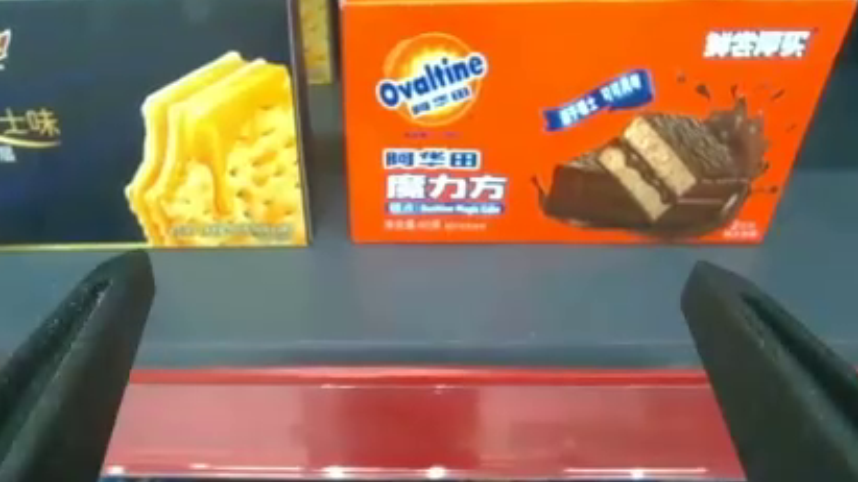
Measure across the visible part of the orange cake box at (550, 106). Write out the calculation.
Real size ≈ 17.4 cm
Edges: (345, 106), (813, 106)
Apparent size = 813 - 345 = 468 px
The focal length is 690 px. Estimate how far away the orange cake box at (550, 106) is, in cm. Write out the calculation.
Depth = focal length · real size / apparent size = 690 · 17.4 / 468 = 25.7 cm
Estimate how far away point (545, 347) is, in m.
0.247
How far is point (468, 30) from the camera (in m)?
0.240
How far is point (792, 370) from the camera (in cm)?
9.5
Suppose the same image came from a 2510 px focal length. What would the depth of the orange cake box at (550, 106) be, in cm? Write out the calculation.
Depth = focal length · real size / apparent size = 2510 · 17.4 / 468 = 93.3 cm
